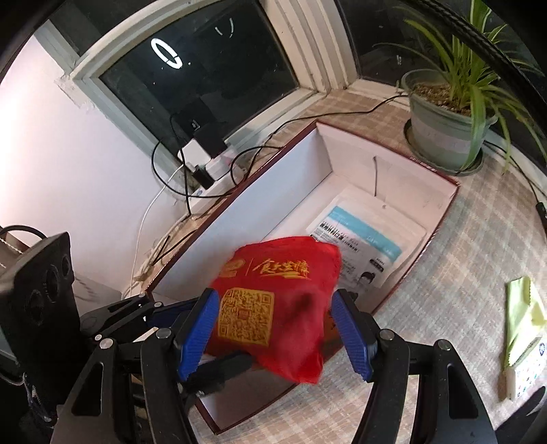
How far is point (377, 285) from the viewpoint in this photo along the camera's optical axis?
201 millimetres

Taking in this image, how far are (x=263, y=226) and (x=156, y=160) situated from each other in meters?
0.24

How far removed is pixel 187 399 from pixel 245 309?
70 millimetres

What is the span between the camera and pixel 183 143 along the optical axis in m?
0.35

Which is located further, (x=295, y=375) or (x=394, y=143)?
(x=394, y=143)

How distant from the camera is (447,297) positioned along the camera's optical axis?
177 mm

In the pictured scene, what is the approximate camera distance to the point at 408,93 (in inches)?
7.41

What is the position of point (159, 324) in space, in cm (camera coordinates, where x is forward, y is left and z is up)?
(14.2, 9.3, -7.1)

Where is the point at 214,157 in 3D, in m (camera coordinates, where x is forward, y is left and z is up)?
(0.365, 0.112, 0.149)

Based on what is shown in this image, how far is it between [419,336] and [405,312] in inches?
1.39

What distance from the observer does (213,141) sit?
348 mm

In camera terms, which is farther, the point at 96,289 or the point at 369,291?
the point at 96,289

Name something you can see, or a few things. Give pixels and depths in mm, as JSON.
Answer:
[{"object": "blurred red plastic snack bag", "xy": [274, 307], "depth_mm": 128}]

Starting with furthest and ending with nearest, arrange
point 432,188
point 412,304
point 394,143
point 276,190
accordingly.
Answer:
point 394,143
point 276,190
point 412,304
point 432,188

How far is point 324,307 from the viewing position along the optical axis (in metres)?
0.13

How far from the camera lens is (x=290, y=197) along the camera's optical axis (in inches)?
11.46

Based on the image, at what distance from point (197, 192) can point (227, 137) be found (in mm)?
161

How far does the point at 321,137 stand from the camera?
0.837ft
